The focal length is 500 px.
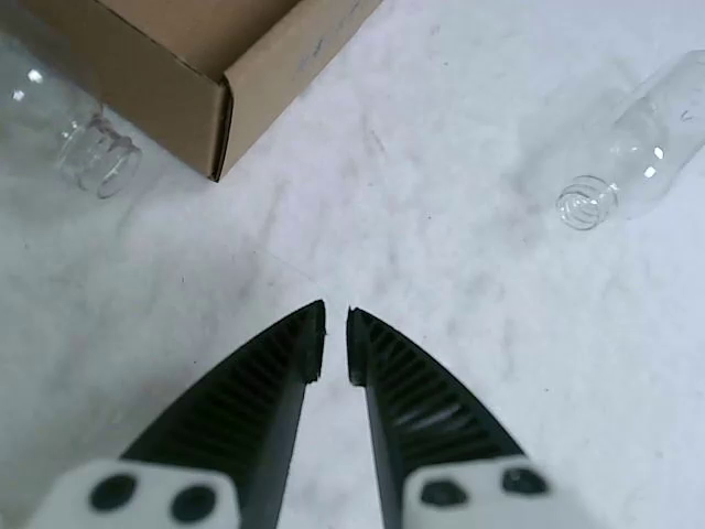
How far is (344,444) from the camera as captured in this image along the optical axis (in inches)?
6.23

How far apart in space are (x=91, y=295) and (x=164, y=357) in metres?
0.03

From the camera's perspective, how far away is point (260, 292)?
0.540 ft

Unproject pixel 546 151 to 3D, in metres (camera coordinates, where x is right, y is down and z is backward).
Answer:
(0.086, -0.052, -0.230)

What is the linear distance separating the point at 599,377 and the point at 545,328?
1.16 inches

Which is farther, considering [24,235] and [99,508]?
[24,235]

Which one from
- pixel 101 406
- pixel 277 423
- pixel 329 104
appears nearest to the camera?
pixel 277 423

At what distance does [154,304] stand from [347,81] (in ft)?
0.38

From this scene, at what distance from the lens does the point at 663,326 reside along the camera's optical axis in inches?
8.62

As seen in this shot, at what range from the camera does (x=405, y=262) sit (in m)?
0.19

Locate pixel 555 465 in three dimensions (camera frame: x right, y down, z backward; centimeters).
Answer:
(7.0, 7.3, -18.1)

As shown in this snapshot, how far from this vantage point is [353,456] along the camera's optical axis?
15.8 centimetres

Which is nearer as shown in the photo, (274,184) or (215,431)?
(215,431)

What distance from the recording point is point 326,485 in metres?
0.15

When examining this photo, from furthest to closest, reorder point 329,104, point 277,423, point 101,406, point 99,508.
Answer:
point 329,104
point 101,406
point 277,423
point 99,508

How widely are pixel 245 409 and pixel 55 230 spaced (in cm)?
9.6

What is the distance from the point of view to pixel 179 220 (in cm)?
16.3

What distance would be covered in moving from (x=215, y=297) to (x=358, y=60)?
0.386 feet

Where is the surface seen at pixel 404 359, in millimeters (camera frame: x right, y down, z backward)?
(10, 22, -114)

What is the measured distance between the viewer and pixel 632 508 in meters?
0.19

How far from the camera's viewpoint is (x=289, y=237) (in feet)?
0.57

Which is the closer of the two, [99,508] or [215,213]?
[99,508]

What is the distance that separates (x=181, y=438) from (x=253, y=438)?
0.01 metres
